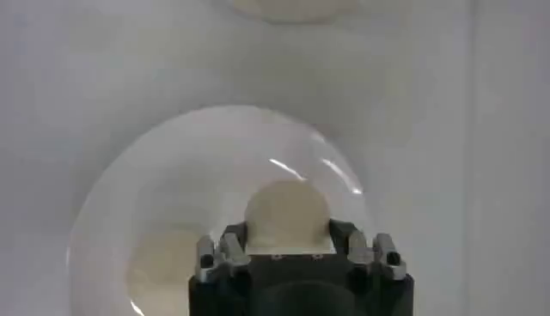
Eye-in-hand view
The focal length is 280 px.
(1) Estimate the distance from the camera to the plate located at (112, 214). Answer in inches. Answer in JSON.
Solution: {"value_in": 10.2}
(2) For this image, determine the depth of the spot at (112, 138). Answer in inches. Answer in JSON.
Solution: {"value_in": 10.7}
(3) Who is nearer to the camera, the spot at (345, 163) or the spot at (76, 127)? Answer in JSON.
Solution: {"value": "spot at (76, 127)"}
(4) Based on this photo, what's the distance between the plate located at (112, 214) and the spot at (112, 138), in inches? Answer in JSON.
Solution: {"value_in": 2.9}
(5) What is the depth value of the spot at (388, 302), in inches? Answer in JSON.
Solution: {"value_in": 4.7}
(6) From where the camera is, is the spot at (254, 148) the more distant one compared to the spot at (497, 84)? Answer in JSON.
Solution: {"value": false}
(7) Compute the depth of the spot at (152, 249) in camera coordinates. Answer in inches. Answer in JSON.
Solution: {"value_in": 10.9}
